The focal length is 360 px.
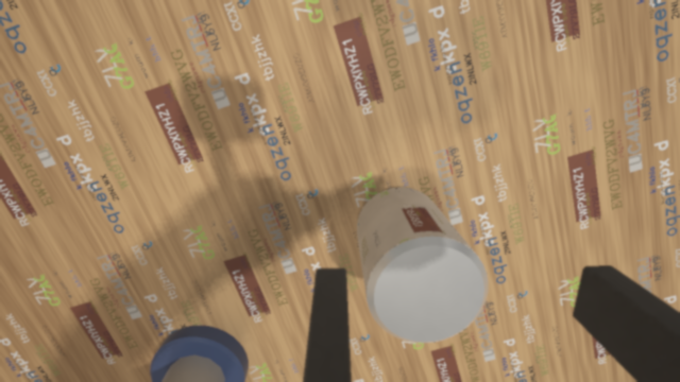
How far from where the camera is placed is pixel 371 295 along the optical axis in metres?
0.21

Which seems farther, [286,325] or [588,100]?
[286,325]

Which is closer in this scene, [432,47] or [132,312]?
[432,47]

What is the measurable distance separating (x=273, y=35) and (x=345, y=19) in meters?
0.06

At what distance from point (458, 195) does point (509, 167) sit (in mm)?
48

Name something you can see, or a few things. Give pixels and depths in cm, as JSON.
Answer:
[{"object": "can", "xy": [418, 267], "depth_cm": 20.7}]

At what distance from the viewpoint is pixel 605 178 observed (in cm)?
30.8

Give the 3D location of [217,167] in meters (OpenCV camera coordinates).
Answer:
(-0.103, -0.020, 0.300)

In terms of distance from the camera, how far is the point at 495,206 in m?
0.31

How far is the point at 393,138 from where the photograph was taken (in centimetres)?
29.5

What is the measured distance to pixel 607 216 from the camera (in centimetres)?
31.8

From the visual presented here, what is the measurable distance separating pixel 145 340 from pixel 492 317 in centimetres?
34.0

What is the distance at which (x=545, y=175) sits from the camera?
30.6cm

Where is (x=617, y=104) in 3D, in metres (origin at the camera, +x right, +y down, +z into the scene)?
(0.226, -0.070, 0.290)

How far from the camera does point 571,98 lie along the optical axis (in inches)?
11.32

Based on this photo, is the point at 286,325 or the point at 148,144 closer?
the point at 148,144

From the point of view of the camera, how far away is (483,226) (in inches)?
12.56

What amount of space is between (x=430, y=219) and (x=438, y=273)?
3.9 cm
